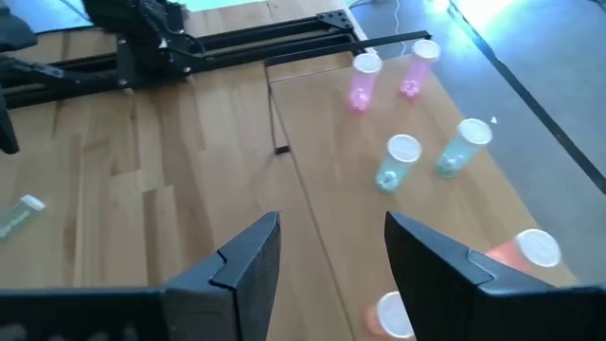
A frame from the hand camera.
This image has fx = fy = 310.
- After mirroring the image horizontally, which of the two has the larger x coordinate, the white cap at column 540, row 247 or the pale blue-green medicine bottle at column 402, row 155?
- the pale blue-green medicine bottle
- Say the white cap at column 540, row 247 is blown rightward. Does it drift toward the edge or the middle of the image?
- the edge
- Sorting by position in the frame with the highest in the image listed first, which of the white cap at column 540, row 247 or the pale blue-green medicine bottle at column 402, row 155 comes first?
- the pale blue-green medicine bottle
- From the camera's view, which way, left or right, would the gripper need to slide to meet the pale blue-green medicine bottle at column 402, row 155?
- right
